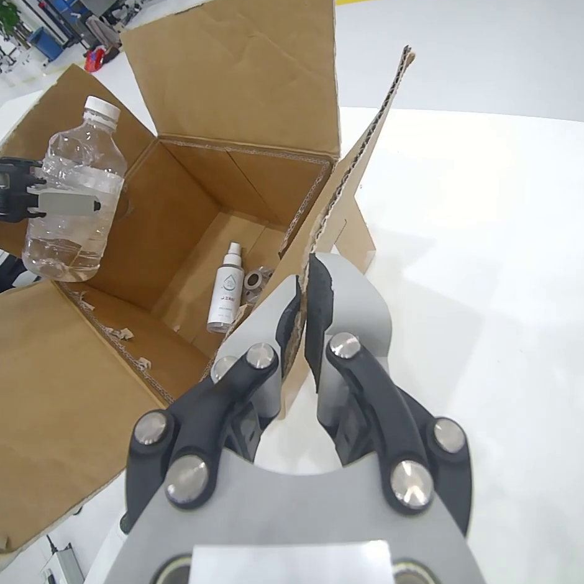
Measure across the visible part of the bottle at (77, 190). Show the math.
True size ≈ 18.6 cm
Edge pixels: (55, 279), (101, 100)
Size in the image = sqrt((101 - 55)^2 + (279 - 100)^2) = 185 px
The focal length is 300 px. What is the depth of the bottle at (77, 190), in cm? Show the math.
Depth = focal length * true size / size in the image = 300 * 18.6 / 185 = 30.2 cm
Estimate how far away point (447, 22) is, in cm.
142.5
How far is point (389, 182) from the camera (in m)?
0.415
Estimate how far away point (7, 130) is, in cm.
149.8
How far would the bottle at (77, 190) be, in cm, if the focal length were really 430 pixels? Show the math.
Depth = focal length * true size / size in the image = 430 * 18.6 / 185 = 43.2 cm
